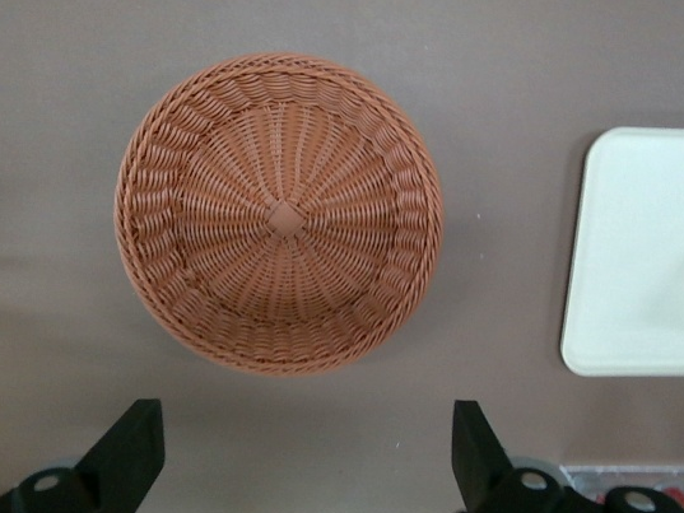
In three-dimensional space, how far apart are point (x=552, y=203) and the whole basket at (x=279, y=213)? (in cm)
28.0 centimeters
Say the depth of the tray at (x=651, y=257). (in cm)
52.2 centimeters
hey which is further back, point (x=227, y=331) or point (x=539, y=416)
Point (x=539, y=416)
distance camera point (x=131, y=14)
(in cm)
45.1 centimeters
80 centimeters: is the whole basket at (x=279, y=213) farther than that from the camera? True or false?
False
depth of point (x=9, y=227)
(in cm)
49.3 centimeters
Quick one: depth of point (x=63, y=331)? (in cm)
52.1 centimeters
